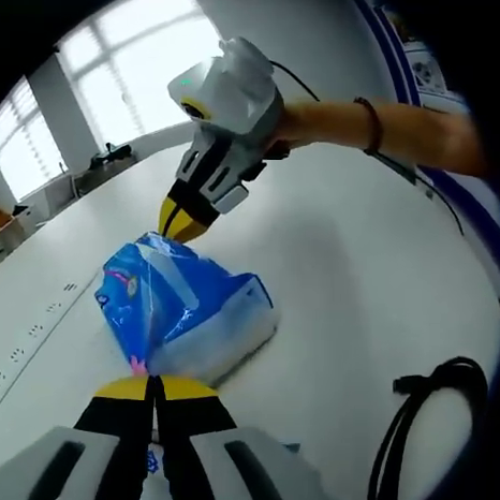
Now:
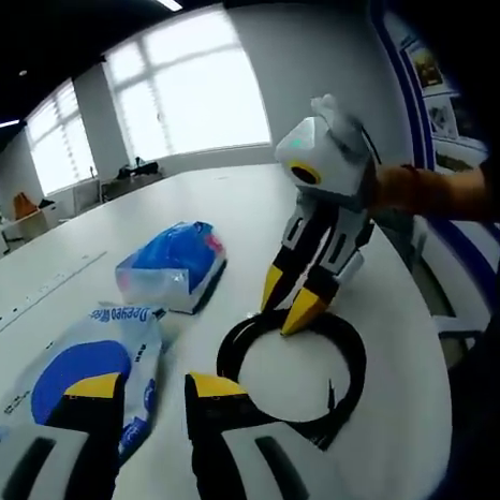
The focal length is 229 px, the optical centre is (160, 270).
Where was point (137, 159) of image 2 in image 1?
[108, 145]
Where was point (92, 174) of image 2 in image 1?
[63, 170]
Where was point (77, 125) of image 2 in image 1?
[39, 122]
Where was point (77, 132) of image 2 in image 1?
[40, 130]
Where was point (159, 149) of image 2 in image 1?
[129, 131]
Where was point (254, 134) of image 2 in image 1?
hidden
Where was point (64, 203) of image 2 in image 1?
[39, 205]
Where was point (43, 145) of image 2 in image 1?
[7, 150]
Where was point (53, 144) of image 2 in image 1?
[16, 147]
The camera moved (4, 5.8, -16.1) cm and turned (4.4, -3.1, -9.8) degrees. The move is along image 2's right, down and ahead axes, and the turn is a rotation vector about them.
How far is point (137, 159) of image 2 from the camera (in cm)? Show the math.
Match in image 1: (108, 145)
Lens distortion: too large to triangulate
Depth by eye ≈ 234.5 cm
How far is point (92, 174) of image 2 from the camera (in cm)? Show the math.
Match in image 1: (63, 170)
Lens distortion: too large to triangulate
Depth by eye ≈ 336.0 cm
